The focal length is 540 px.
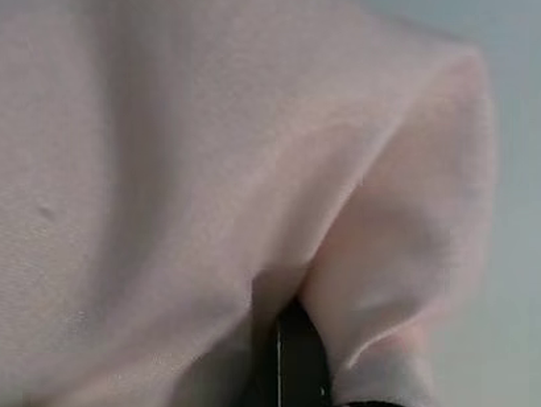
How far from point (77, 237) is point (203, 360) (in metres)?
0.026

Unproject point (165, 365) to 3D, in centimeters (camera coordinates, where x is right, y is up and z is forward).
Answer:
(-1.5, -2.3, 7.6)

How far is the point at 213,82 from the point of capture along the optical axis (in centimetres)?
6.9

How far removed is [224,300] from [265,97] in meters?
0.030

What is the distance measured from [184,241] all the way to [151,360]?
0.017 meters

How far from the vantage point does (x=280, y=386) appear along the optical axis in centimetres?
7.4

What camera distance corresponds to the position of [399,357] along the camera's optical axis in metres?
0.076

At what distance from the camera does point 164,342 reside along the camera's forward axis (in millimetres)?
75

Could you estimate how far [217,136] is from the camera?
2.88 inches

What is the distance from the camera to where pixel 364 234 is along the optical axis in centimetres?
9.0

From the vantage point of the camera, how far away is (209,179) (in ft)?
0.248

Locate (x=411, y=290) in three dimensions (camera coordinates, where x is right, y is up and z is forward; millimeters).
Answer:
(22, -14, 83)

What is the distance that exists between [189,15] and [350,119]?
0.029m

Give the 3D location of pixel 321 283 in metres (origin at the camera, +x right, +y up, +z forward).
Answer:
(0.008, -0.013, 0.087)

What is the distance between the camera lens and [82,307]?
0.070 m

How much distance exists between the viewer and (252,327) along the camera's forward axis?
3.31 inches

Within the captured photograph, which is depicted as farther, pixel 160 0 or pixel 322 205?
pixel 322 205

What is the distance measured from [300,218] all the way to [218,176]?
19mm
